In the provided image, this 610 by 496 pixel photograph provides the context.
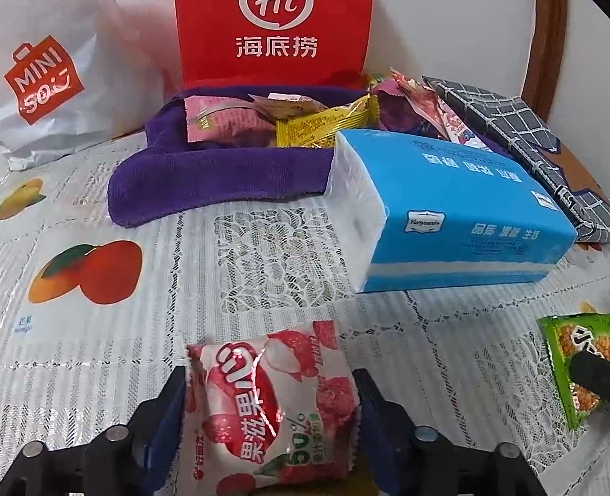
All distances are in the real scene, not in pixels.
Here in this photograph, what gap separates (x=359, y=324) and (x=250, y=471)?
0.280 feet

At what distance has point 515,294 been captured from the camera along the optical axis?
0.17m

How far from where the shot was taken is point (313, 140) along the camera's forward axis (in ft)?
0.71

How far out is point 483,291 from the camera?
0.555 ft

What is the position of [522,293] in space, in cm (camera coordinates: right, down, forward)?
(15.3, 2.4, 17.2)

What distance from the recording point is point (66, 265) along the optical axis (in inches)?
5.98

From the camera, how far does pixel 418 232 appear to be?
127 mm

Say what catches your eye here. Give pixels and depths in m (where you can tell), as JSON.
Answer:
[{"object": "purple towel", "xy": [216, 174], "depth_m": 0.189}, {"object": "fruit-print tablecloth", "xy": [27, 373], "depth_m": 0.096}, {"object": "blue tissue pack", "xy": [449, 214], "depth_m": 0.125}, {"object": "red paper bag", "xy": [275, 15]}, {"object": "white plastic bag", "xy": [42, 90]}, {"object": "pink lychee snack packet", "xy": [270, 413], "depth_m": 0.086}]

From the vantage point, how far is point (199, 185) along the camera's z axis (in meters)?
0.19

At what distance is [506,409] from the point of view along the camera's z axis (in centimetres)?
11.2

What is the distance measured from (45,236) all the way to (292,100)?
0.22 meters

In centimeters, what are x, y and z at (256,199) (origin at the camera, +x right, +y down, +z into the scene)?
(-3.3, -3.4, 20.9)

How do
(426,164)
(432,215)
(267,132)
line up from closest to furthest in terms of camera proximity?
(432,215), (426,164), (267,132)

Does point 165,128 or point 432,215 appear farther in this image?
point 165,128

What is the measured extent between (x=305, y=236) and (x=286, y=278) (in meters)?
0.04

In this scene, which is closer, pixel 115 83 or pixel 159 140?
pixel 159 140

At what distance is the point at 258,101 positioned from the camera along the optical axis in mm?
234

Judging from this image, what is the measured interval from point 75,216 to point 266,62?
0.27m
